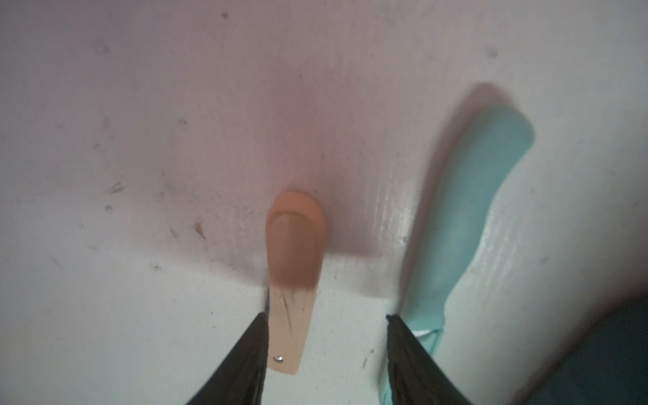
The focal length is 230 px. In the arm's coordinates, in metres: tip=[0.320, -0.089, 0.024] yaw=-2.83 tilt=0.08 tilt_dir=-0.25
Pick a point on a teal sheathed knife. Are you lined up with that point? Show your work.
Teal sheathed knife: pixel (496, 141)
Going straight down, the gripper lands at: (327, 298)
Error right in the picture ≈ 0.051 m
Error up in the picture ≈ 0.072 m
Picture right, in the arm's axes = (cos(yaw), sin(yaw)) = (cos(-2.83), sin(-2.83)) = (-0.952, -0.307)
Picture up, in the arm's axes = (-sin(yaw), cos(yaw)) = (0.307, -0.952)
Move = error right × picture right + error up × picture up = 0.051 × (-0.952, -0.307) + 0.072 × (0.307, -0.952) = (-0.026, -0.084) m
Goal = tip + move = (0.320, -0.089) + (-0.026, -0.084) = (0.294, -0.173) m
Distance to move = √((-0.026)² + (-0.084)²) = 0.088 m
Lined up (within 0.02 m)? 0.088 ≥ 0.02, so no
